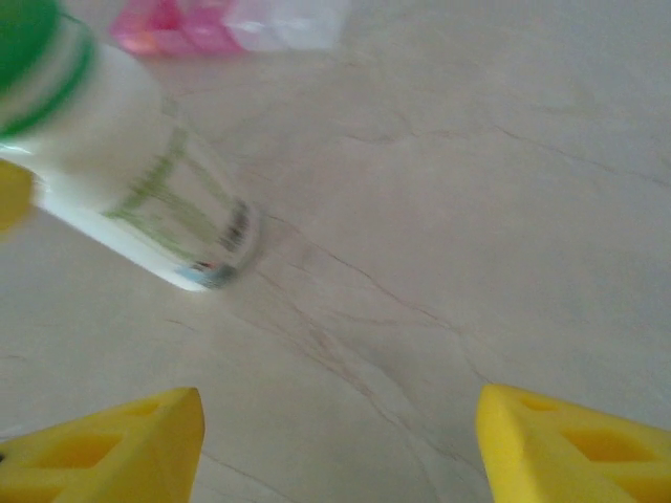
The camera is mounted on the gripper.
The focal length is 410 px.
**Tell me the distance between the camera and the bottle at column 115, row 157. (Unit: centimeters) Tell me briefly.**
Estimated at 10.5cm.

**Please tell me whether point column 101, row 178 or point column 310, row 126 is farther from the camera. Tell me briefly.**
Point column 310, row 126 is deeper.

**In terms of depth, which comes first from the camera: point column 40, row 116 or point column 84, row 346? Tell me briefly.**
It looks like point column 40, row 116 is nearer.

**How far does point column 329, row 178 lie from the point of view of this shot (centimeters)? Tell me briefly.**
Its depth is about 18.1cm.

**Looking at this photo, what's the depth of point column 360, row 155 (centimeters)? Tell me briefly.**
Estimated at 18.1cm.

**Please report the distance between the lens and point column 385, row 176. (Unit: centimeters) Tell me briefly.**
The camera is 17.3cm from point column 385, row 176.

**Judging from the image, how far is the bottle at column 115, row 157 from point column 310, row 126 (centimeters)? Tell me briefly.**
That's roughly 10.9cm.

